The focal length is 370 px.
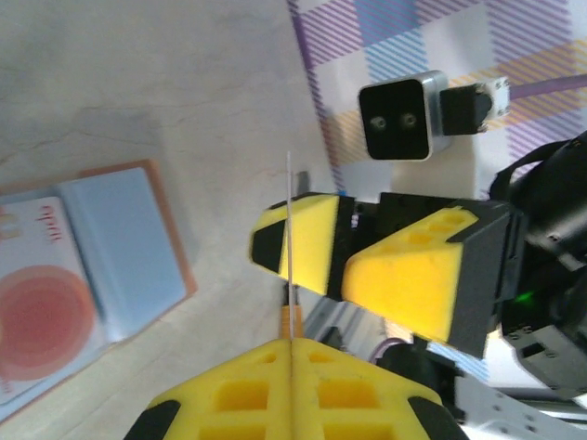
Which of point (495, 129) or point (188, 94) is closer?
point (188, 94)

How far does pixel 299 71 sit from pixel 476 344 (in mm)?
478

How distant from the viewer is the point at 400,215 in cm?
19.6

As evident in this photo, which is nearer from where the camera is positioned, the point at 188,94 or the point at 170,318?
the point at 170,318

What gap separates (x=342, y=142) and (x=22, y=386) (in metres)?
0.569

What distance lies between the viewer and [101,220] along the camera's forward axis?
0.210 meters

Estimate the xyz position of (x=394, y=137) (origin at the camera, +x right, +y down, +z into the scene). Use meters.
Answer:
(0.053, -0.044, 0.194)

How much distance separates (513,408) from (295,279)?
0.910 ft

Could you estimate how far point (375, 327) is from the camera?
0.661m

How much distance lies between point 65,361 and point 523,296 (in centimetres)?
27.4

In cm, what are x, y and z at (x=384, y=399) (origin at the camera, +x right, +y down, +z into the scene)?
(1.6, 3.1, 6.2)

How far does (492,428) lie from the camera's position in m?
0.313

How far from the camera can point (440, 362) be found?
361 mm

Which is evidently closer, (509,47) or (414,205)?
(414,205)

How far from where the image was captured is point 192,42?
0.327 m

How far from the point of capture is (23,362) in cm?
16.6

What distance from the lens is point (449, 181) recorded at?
192 mm

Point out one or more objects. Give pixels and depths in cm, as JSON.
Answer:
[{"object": "card holder", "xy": [118, 262], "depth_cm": 21.6}]
